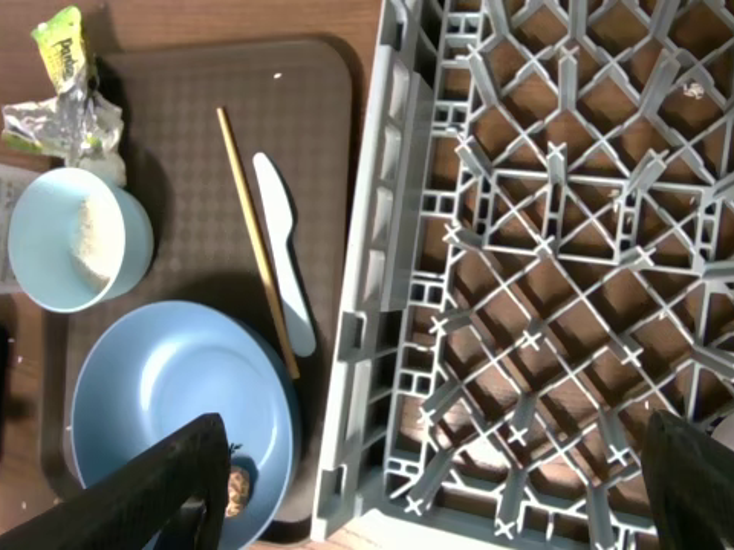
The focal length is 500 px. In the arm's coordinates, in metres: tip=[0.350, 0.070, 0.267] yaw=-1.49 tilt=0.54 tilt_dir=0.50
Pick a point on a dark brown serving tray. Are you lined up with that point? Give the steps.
Dark brown serving tray: at (277, 81)
Spot straight below the gripper: (532, 342)
Gap right in the picture ≈ -0.210 m
Gap up in the picture ≈ 0.215 m
Picture right, in the arm's axes = (cos(yaw), sin(yaw)) = (cos(-1.49), sin(-1.49)) = (0.081, -0.997)
Picture up, in the arm's axes = (-sin(yaw), cos(yaw)) = (0.997, 0.081)
Move = gap right × picture right + gap up × picture up = -0.210 × (0.081, -0.997) + 0.215 × (0.997, 0.081) = (0.197, 0.227) m
Target = tip + move = (0.350, 0.070) + (0.197, 0.227) = (0.547, 0.297) m
Distance to move = √(0.197² + 0.227²) = 0.301 m
Lined up (within 0.02 m)? 0.301 ≥ 0.02, so no
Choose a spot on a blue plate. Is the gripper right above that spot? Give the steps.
Blue plate: at (181, 365)
Spot straight below the gripper: (532, 342)
Gap right in the picture ≈ -0.299 m
Gap up in the picture ≈ -0.028 m
Picture right, in the arm's axes = (cos(yaw), sin(yaw)) = (cos(-1.49), sin(-1.49)) = (0.081, -0.997)
Picture up, in the arm's axes = (-sin(yaw), cos(yaw)) = (0.997, 0.081)
Move = gap right × picture right + gap up × picture up = -0.299 × (0.081, -0.997) + (-0.028) × (0.997, 0.081) = (-0.052, 0.296) m
Target = tip + move = (0.350, 0.070) + (-0.052, 0.296) = (0.298, 0.366) m
Distance to move = √((-0.052)² + 0.296²) = 0.301 m
Lined up (within 0.02 m)? 0.301 ≥ 0.02, so no
